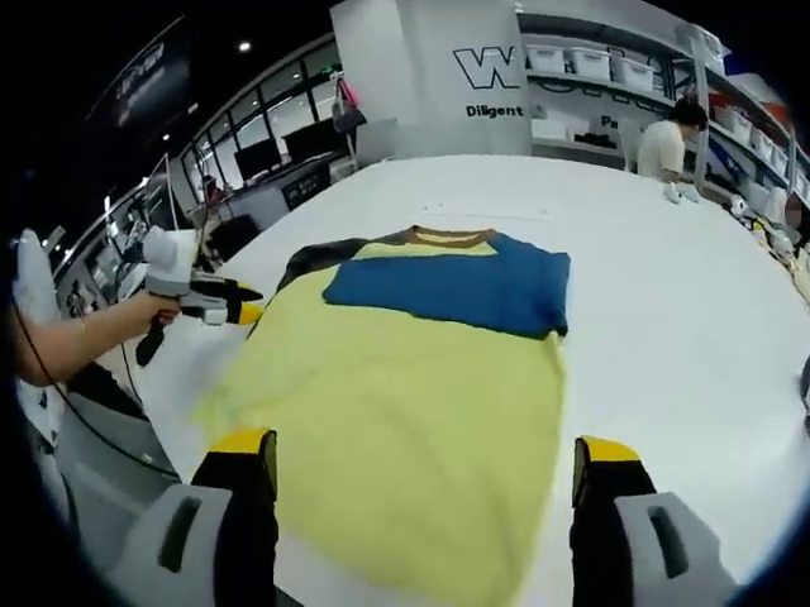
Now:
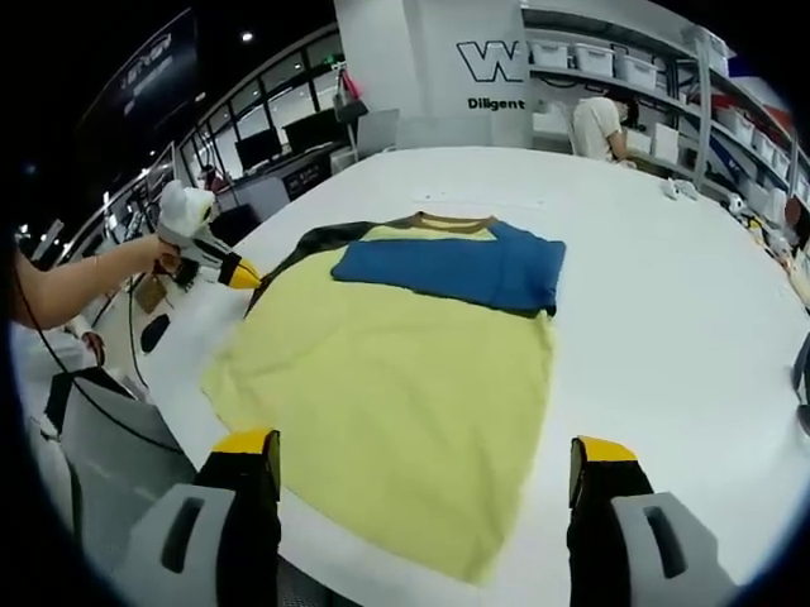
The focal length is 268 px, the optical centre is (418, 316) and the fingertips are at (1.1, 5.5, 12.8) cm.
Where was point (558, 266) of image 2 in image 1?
[564, 280]
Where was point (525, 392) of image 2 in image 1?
[536, 424]
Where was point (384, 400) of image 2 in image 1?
[381, 435]
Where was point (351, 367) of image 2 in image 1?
[345, 400]
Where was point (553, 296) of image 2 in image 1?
[563, 315]
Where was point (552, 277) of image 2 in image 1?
[559, 293]
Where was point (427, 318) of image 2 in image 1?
[427, 343]
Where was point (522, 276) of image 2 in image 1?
[526, 293]
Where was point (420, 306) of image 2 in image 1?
[420, 331]
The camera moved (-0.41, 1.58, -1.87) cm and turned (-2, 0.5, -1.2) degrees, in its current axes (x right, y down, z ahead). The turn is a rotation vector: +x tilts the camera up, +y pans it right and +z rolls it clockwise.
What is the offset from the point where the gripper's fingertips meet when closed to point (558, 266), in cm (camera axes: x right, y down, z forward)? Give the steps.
In image 1: (564, 280)
Lens distortion: too large to triangulate
Depth ≈ 28.4 cm
Right of the camera ≈ 16.7 cm
Down from the camera ≈ -6.0 cm
From the fingertips = (right, down, depth) - fingertips = (16.7, -6.0, 28.4) - (1.1, 5.5, 12.8) = (15.6, -11.5, 15.6) cm
Is that point where the fingertips would close? no
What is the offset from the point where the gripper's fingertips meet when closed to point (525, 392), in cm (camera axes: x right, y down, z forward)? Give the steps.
In image 1: (536, 424)
Lens distortion: too large to triangulate
Depth ≈ 19.8 cm
Right of the camera ≈ 8.7 cm
Down from the camera ≈ 6.2 cm
From the fingertips = (right, down, depth) - fingertips = (8.7, 6.2, 19.8) - (1.1, 5.5, 12.8) = (7.6, 0.7, 7.0) cm
Is that point where the fingertips would close? no
